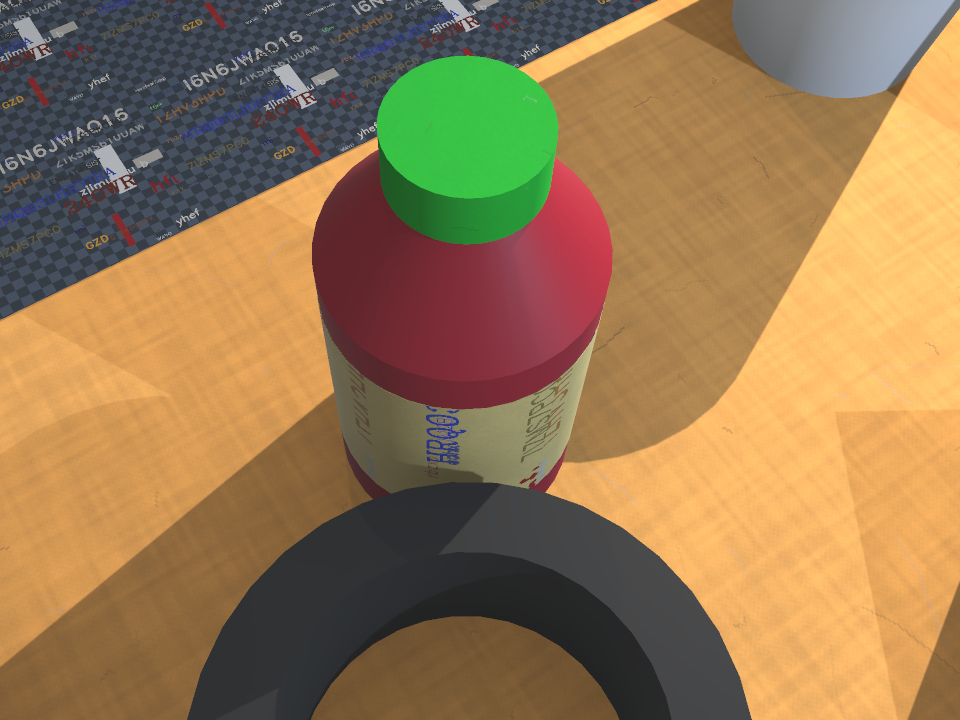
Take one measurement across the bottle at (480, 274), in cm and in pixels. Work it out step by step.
True size ≈ 5.6 cm
Opposite edges: (315, 281), (611, 269)
Apparent size = √((611 − 315)² + (281 − 269)²) = 296 px
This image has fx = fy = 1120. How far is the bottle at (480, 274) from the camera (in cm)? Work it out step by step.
Depth = focal length × true size / apparent size = 1120 × 5.6 / 296 = 21.2 cm
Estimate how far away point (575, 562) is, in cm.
22.4
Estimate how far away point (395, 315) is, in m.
0.200
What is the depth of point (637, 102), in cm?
34.3
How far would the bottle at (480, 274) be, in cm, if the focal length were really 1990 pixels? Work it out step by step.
Depth = focal length × true size / apparent size = 1990 × 5.6 / 296 = 37.6 cm
